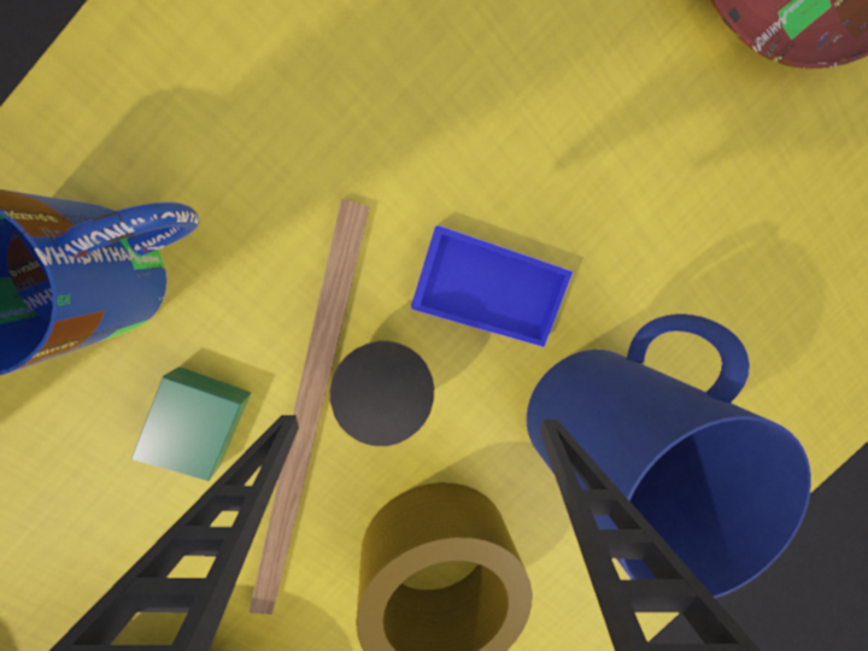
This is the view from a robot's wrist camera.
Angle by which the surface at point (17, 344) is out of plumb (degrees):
0°
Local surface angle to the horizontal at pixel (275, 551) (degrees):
0°
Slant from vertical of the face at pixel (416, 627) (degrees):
0°
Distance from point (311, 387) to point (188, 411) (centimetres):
6.4 centimetres
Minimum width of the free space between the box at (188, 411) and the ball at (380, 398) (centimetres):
5.1 centimetres
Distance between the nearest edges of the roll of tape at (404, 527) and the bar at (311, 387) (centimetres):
4.7 centimetres
